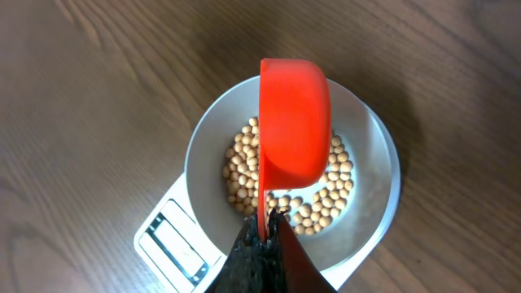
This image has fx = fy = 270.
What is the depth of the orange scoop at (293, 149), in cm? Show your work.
True size ≈ 2.9 cm
Edges: (259, 149), (328, 150)
Size in the image = sqrt((328 - 259)^2 + (150 - 149)^2) = 69 px
Depth = focal length * true size / size in the image = 270 * 2.9 / 69 = 11.3 cm
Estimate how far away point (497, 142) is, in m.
0.203
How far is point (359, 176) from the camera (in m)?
0.175
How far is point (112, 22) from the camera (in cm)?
31.3
